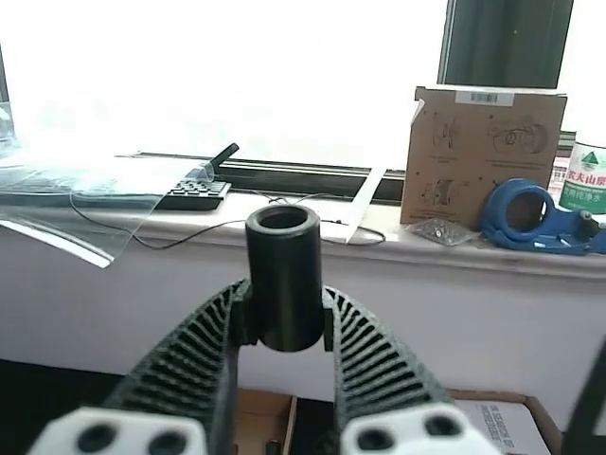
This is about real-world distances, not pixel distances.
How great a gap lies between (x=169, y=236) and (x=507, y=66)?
0.595 meters

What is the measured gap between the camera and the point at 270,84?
0.779 meters

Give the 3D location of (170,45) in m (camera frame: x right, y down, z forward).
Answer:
(-0.236, -0.323, 0.784)

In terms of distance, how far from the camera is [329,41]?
742mm

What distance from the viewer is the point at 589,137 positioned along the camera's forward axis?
55.4 centimetres

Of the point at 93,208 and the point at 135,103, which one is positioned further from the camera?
the point at 135,103

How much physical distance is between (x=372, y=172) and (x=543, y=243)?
0.287m

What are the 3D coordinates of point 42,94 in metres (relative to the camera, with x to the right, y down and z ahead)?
(-0.507, -0.251, 0.846)

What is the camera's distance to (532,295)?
56.2cm

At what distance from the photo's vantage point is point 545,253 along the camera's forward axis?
0.524 meters

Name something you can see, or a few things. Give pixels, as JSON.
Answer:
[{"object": "black sleeve", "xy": [284, 264]}]

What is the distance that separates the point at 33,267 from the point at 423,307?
59.6 centimetres

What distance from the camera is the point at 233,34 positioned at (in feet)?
2.499

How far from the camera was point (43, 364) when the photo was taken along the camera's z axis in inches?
28.49

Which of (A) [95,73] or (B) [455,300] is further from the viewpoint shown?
(A) [95,73]

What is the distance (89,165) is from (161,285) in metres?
0.255

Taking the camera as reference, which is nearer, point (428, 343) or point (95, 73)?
point (428, 343)

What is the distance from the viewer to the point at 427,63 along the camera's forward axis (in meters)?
0.733
